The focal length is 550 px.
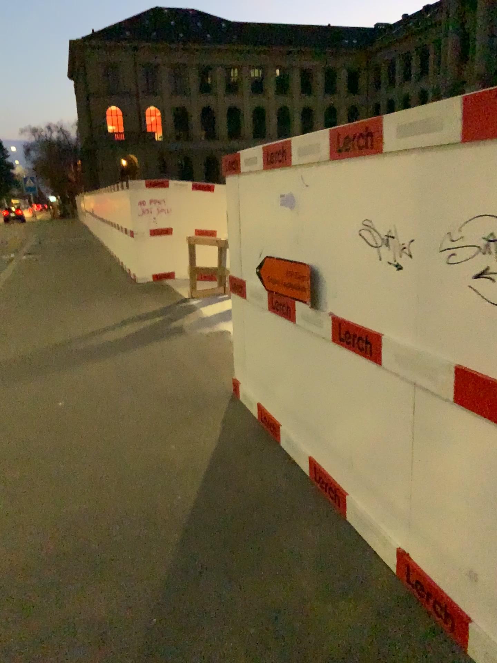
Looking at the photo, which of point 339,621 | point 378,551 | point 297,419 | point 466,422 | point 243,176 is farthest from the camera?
point 243,176

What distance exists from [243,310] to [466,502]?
8.77 feet

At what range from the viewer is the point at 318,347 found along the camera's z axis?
3260 mm

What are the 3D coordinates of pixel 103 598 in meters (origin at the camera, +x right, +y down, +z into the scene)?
(-0.67, 1.28, 2.59)

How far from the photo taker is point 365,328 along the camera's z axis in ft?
8.87

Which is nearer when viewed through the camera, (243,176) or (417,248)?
(417,248)

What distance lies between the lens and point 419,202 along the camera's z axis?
2160mm

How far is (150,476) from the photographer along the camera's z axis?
3.69 m

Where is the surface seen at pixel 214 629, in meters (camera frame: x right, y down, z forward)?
(-0.14, 1.31, 2.37)

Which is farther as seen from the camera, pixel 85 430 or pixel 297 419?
pixel 85 430

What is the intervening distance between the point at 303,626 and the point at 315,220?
2.01m

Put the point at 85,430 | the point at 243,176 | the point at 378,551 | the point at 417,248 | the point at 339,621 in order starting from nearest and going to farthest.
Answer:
the point at 417,248
the point at 339,621
the point at 378,551
the point at 243,176
the point at 85,430

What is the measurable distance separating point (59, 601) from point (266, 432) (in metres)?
2.01

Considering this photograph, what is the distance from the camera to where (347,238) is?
2777mm

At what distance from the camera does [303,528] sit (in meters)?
3.03

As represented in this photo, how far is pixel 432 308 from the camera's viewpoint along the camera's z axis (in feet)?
7.11

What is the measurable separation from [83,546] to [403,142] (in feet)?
8.46

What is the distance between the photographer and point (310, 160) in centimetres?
306

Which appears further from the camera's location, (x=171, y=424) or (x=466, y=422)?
(x=171, y=424)

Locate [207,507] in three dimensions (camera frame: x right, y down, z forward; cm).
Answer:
(-24, 109, 328)

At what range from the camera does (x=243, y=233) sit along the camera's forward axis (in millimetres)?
4305

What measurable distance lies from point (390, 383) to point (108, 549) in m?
1.73

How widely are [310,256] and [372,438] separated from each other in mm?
1105
